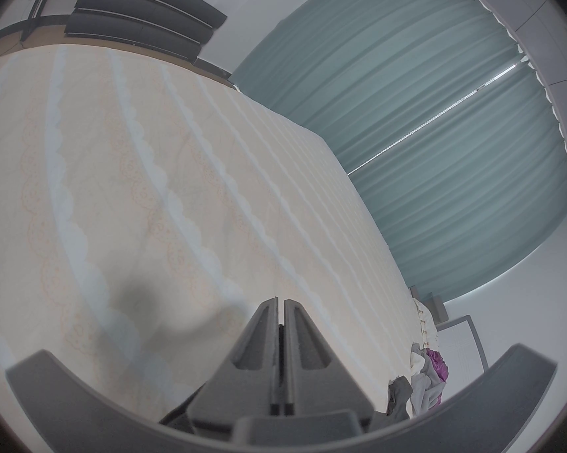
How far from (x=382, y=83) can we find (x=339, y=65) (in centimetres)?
41.0

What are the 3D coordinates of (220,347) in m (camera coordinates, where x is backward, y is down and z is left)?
(-0.101, 0.085, 0.043)

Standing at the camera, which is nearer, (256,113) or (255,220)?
(255,220)

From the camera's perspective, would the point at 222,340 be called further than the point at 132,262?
Yes

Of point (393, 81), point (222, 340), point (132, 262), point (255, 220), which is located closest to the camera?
point (132, 262)

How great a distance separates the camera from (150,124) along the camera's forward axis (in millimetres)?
130

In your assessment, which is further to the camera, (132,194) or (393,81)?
(393,81)

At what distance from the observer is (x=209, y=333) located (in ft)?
0.33

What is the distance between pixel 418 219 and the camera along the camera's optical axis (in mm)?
1251

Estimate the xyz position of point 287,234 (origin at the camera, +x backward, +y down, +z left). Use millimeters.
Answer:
(-228, 11, -5)

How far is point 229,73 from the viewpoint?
60.47 inches

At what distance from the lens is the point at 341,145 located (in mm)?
1334

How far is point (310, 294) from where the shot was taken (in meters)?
0.20

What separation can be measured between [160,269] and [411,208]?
165.3cm

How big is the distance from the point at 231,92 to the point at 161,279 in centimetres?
40.8

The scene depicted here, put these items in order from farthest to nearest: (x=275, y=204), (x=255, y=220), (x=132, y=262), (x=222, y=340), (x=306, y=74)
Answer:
(x=306, y=74) → (x=275, y=204) → (x=255, y=220) → (x=222, y=340) → (x=132, y=262)

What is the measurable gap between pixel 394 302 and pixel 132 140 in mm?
793

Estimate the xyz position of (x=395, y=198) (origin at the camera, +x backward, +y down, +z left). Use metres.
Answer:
(-1.279, -0.224, -0.947)

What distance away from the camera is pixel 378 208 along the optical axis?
4.475 feet

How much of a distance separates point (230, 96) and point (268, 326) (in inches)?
16.13

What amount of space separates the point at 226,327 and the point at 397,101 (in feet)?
5.61

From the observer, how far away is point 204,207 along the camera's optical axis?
0.15 metres

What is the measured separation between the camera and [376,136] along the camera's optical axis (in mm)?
1189
